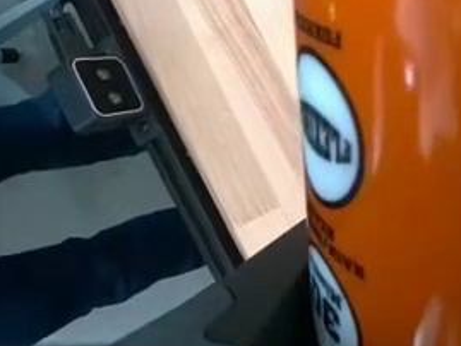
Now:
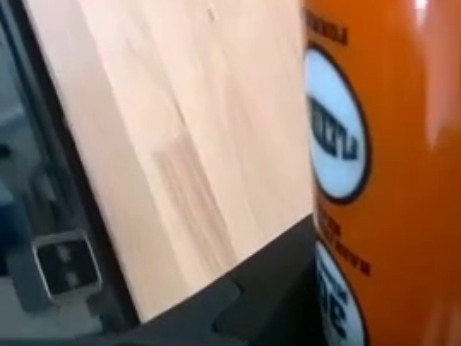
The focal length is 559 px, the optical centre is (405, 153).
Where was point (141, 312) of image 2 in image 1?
[186, 134]
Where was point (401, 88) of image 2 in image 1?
moved
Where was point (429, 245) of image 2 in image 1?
moved
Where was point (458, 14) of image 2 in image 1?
moved
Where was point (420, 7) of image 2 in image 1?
moved
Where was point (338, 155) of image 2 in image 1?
moved
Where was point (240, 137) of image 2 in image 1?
out of view
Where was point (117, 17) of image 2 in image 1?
out of view
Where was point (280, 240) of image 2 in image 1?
on the gripper
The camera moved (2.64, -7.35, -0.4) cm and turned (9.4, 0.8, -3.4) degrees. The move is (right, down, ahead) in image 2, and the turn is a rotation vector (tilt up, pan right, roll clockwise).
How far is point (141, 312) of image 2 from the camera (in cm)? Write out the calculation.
Match in image 1: (186, 134)
Lens distortion: small
With the camera's turn undone = (186, 134) rotated by (-9.4, -0.8, 3.4) degrees = (174, 213)
Disparity in y = 213 - 312 = -99 px
Pixels from centre = 213 - 153 = 60 px
Depth = (focal length * move down - pixels from centre * move ahead) / disparity = (559 * (-7.35) - 60 * (-0.4)) / (-99) = (-4108.65 - (-24)) / (-99) = -4084.65 / (-99) = 41.3 cm
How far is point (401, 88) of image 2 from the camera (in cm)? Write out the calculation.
Match in image 1: it moved, so can't triangulate
Depth ~ 5.6 cm
